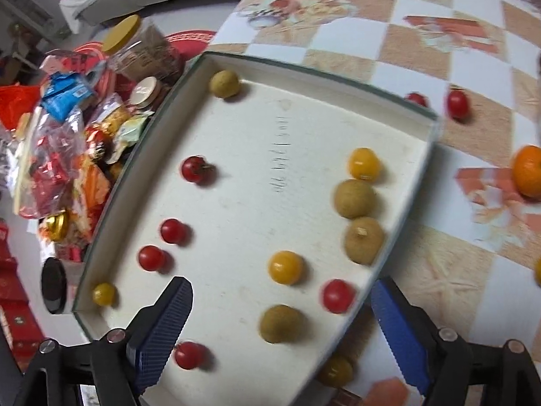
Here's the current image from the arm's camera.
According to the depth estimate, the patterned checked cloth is eight inches from the camera.
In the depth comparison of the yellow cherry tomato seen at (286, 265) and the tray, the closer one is the yellow cherry tomato.
